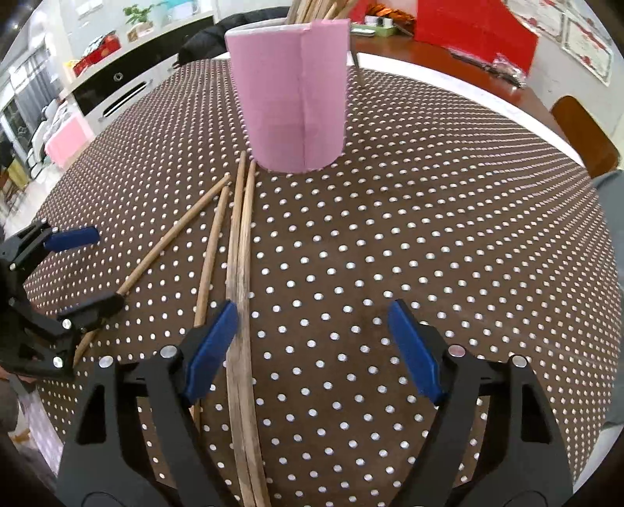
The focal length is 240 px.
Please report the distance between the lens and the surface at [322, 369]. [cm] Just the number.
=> 11.3
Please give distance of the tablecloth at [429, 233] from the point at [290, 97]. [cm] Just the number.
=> 12.6
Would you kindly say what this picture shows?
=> It shows black grippers with blue tips over a dotted brown tablecloth, where wooden sticks lie near a pink container.
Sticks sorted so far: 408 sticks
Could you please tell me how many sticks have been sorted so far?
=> So far, 408 sticks have been sorted.
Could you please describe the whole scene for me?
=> A round table covered with a brown cloth with white dots fills most of the view, with a pink container and several thin wooden sticks on it. Black gripper parts with blue tips reach in from the left and the bottom. Behind the table there are red items, a wooden surface and a counter with a plant.
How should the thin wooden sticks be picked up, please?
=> Gently, gripping near the middle.
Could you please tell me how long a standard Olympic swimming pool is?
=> A standard Olympic swimming pool is 50 metres long.
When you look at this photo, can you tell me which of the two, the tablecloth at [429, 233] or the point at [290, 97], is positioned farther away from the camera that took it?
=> tablecloth
